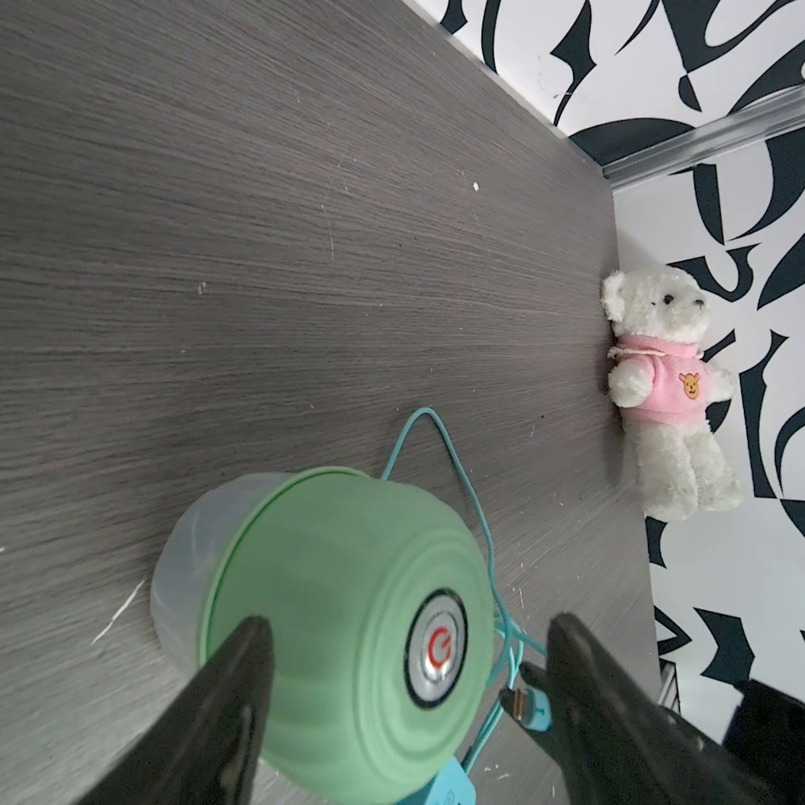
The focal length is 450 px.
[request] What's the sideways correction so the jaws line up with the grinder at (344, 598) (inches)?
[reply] 0.6 in to the left
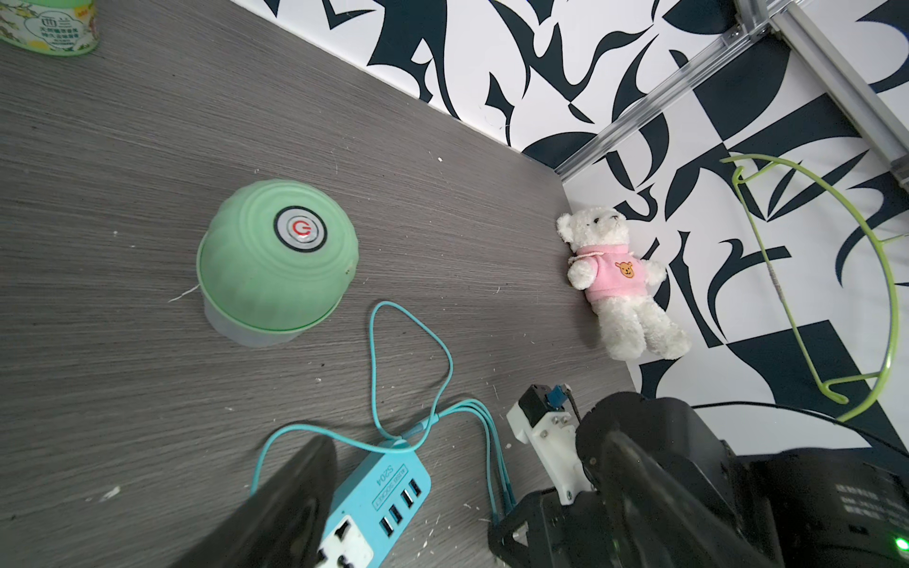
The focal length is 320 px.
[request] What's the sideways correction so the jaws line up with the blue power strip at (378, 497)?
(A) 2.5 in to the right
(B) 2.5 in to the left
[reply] (B)
